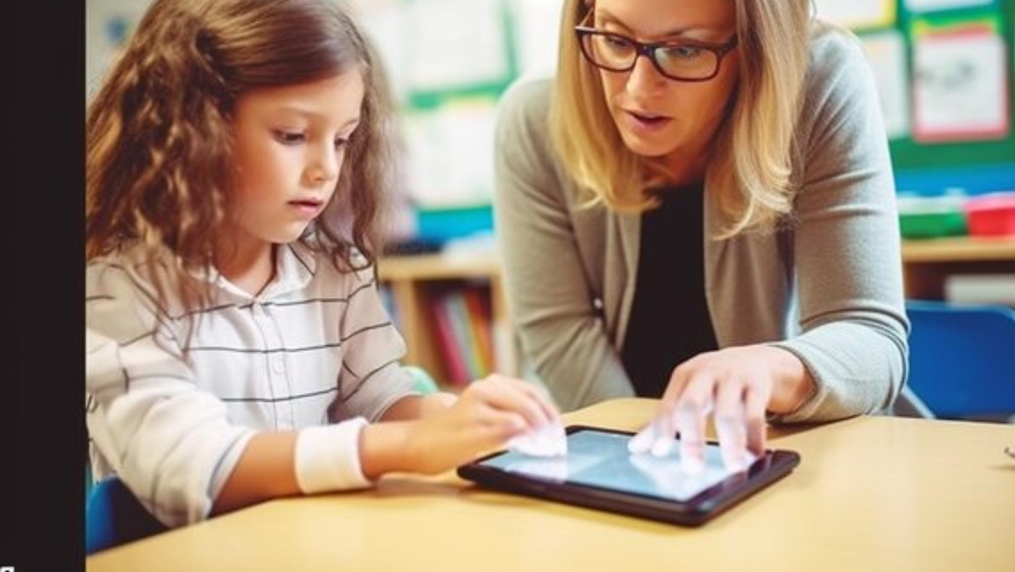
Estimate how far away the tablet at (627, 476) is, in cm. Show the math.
Edges: (458, 472), (798, 454)
Physical size: about 19.4 cm
Size in pixels = sqrt((798 - 458)^2 + (472 - 454)^2) = 340 px
Focal length: about 980 px
Distance from the camera = focal length * physical size / size in pixels = 980 * 19.4 / 340 = 55.9 cm
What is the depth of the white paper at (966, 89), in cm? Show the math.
Edges: (960, 24), (960, 141)
Physical size: about 21.7 cm
Size in pixels = 141 - 24 = 117 px
Distance from the camera = focal length * physical size / size in pixels = 980 * 21.7 / 117 = 181.8 cm
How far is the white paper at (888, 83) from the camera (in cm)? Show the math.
Edges: (877, 31), (908, 135)
Physical size: about 20.4 cm
Size in pixels = sqrt((908 - 877)^2 + (135 - 31)^2) = 109 px
Distance from the camera = focal length * physical size / size in pixels = 980 * 20.4 / 109 = 183.4 cm
